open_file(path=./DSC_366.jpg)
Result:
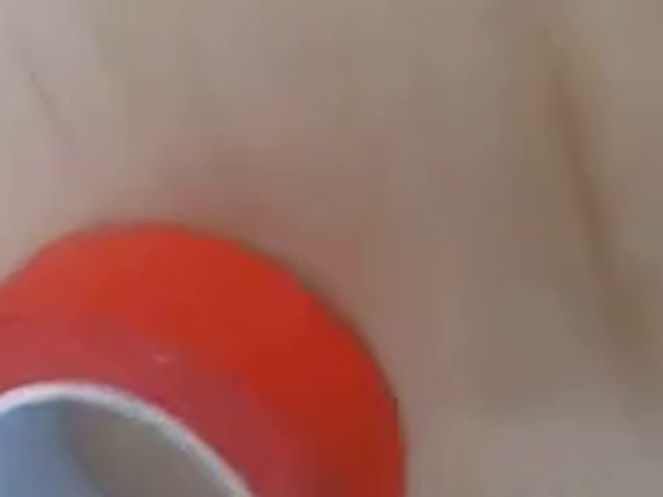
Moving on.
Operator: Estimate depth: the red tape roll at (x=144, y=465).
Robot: 5.7 inches
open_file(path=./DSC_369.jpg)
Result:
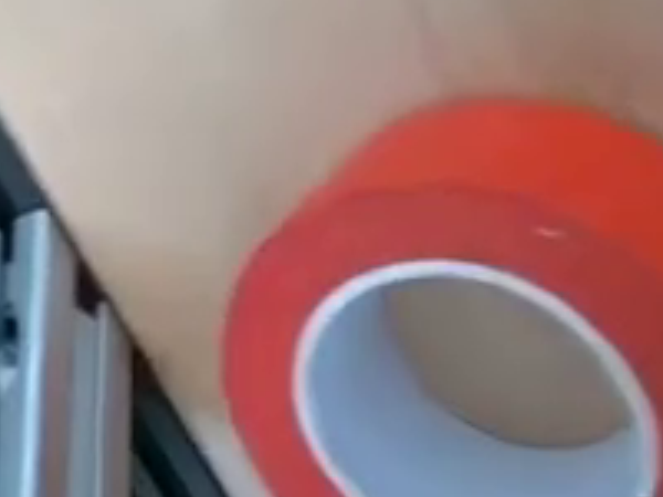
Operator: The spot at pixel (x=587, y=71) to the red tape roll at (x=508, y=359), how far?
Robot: 1.6 inches
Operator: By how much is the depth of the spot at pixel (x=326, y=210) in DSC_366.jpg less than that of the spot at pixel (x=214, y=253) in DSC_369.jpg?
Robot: 1.4 inches
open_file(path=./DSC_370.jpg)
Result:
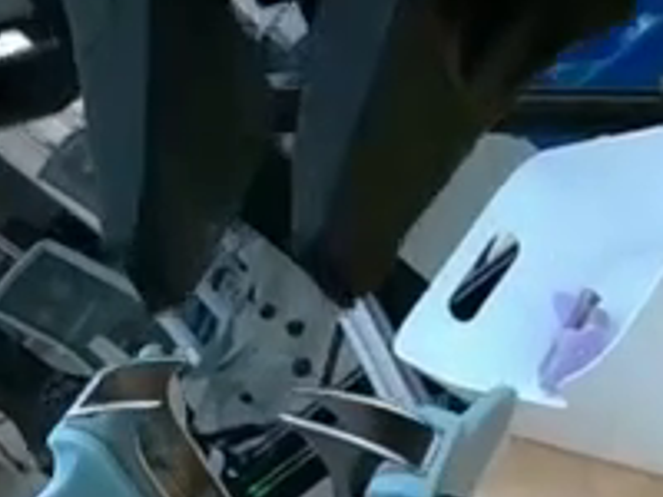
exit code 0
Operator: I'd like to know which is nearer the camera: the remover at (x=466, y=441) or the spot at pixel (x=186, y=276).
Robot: the remover at (x=466, y=441)
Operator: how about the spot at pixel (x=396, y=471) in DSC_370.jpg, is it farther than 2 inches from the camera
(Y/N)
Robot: Y
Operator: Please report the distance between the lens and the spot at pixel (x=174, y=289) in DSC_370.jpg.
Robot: 5.2 inches
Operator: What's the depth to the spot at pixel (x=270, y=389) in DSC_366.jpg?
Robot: 4.5 inches
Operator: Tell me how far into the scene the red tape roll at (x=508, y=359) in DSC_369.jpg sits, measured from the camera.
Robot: 5.7 inches
